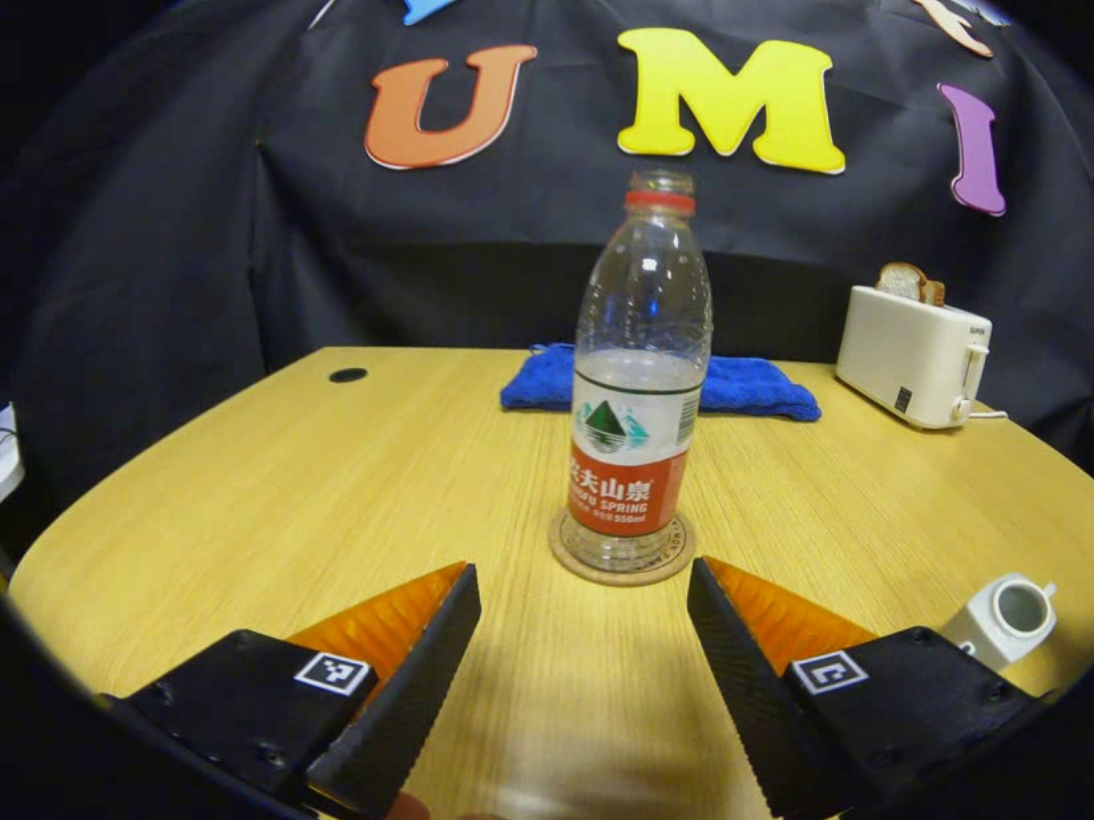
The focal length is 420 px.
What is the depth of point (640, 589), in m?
0.201
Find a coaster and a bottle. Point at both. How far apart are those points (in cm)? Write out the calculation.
Coaster: at (681, 538), depth ≈ 23.5 cm
Bottle: at (645, 319), depth ≈ 16.3 cm
Difference across the image ≈ 13.2 cm
Depth difference = 23.5 - 16.3 = 7.2 cm
Total distance = √(difference across the image² + depth difference²) = √(13.2² + 7.2²) = 15.0 cm
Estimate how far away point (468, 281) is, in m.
0.577
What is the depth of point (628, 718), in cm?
12.7
